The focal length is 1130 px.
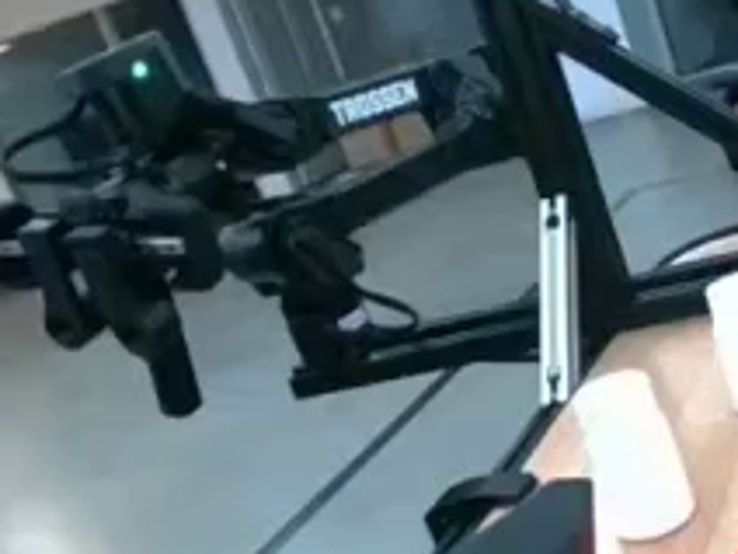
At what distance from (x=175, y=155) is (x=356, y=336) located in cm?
19.1

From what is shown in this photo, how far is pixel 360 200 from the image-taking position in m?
0.901

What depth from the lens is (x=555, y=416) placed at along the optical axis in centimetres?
69.1

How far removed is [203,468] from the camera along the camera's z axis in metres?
3.720

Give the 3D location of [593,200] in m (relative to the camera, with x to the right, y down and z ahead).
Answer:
(0.156, -0.054, 0.769)

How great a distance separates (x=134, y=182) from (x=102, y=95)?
0.065 meters

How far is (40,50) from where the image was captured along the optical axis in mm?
5287

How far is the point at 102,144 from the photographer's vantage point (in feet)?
2.995

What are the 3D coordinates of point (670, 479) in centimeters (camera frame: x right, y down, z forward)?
(13.5, 9.2, 49.1)

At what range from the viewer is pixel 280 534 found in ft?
9.506

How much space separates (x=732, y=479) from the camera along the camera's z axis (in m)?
0.515

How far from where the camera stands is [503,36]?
2.466ft

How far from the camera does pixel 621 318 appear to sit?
0.786 metres

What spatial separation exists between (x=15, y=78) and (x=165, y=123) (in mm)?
4665

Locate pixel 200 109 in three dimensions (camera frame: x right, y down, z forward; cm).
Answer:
(-11.8, -12.5, 90.9)

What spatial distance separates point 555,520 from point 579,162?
69.0 cm
